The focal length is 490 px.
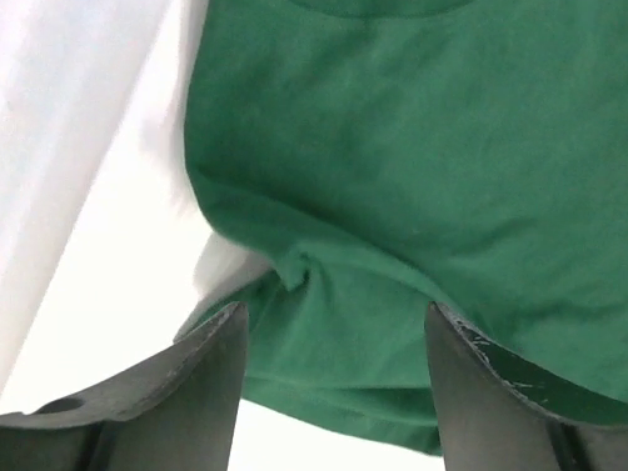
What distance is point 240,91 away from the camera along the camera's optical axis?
0.640ft

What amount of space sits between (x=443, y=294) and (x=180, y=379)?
7.12 inches

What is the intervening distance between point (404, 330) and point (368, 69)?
11.8cm

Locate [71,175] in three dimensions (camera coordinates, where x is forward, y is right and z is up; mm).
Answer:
(190, -91, 23)

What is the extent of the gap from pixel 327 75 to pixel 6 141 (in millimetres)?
122

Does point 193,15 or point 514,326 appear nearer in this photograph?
point 193,15

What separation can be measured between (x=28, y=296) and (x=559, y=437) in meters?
0.198

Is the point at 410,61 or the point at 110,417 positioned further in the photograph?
the point at 410,61

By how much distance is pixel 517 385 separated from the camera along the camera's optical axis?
0.082 meters

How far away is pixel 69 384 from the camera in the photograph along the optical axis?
0.693 ft

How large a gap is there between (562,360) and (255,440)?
20.2 cm

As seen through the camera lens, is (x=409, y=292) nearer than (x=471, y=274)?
Yes

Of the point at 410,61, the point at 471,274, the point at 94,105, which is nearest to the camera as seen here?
the point at 94,105

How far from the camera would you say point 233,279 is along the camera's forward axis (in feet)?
0.739

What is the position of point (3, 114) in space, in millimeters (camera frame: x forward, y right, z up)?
(176, -108, 42)

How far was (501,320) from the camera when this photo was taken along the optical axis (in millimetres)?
286

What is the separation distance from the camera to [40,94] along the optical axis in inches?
7.04

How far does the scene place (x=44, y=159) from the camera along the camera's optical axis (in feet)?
0.606

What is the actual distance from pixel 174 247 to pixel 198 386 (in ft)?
0.402

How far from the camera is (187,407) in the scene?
90 mm

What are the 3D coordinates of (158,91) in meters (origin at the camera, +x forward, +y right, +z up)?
(0.193, -0.060, 0.056)

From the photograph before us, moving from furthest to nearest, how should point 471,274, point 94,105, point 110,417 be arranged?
1. point 471,274
2. point 94,105
3. point 110,417

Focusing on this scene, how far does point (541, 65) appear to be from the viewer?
0.256m
